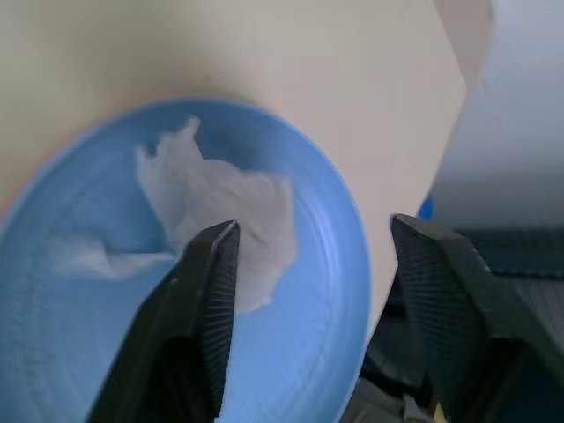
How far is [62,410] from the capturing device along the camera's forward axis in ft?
0.413

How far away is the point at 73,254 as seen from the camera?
0.424ft

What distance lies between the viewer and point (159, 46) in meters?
0.173

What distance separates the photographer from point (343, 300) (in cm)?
22.6

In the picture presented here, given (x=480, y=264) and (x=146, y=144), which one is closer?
(x=480, y=264)

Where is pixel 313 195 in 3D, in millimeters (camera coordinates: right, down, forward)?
(21, -10, 210)

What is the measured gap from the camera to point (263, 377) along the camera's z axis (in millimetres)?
191

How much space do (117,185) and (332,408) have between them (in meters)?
0.175

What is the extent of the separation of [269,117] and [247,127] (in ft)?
0.046

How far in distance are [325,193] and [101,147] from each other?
0.126m

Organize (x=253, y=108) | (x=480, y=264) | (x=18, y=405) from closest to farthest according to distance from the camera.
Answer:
1. (x=480, y=264)
2. (x=18, y=405)
3. (x=253, y=108)

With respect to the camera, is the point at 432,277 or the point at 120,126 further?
the point at 120,126

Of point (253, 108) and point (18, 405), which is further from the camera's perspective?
point (253, 108)

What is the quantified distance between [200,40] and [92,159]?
0.097 m

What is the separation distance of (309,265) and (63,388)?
0.457 ft

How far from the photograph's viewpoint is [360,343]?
224 mm

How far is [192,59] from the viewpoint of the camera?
0.610 ft

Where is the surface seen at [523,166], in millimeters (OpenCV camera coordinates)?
(586, -107, 822)

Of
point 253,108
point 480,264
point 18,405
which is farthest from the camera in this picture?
point 253,108

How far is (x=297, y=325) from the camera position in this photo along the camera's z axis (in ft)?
0.693

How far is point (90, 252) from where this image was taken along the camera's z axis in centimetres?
13.3

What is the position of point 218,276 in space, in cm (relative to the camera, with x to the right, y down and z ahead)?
(-1.3, 1.4, 7.4)
